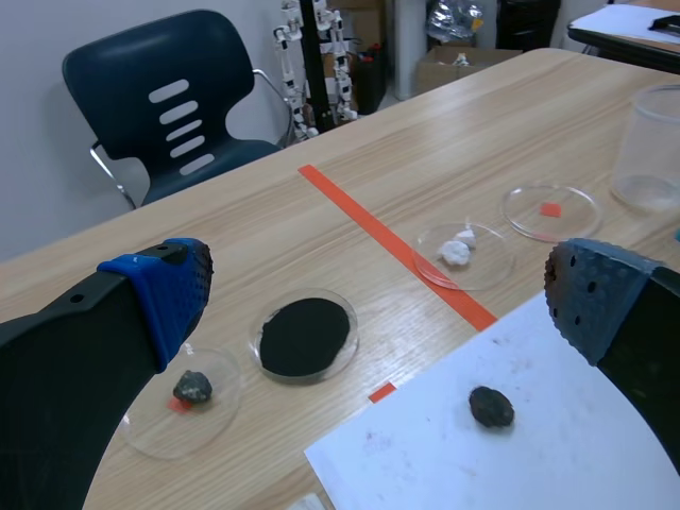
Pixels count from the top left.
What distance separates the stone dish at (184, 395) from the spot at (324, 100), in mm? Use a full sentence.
The actual distance between the stone dish at (184, 395) and the spot at (324, 100) is close to 2004 mm.
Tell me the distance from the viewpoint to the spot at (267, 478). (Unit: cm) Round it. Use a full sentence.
In camera coordinates, the spot at (267, 478) has a depth of 27 cm.
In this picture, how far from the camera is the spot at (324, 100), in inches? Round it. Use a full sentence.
Relative to the camera, the spot at (324, 100) sits at a depth of 82 in.
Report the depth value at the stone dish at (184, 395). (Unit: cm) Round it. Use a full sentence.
Along the camera's viewing axis, the stone dish at (184, 395) is 31 cm out.
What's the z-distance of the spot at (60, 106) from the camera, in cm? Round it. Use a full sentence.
Looking through the camera, the spot at (60, 106) is about 120 cm away.
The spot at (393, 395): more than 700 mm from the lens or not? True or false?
False
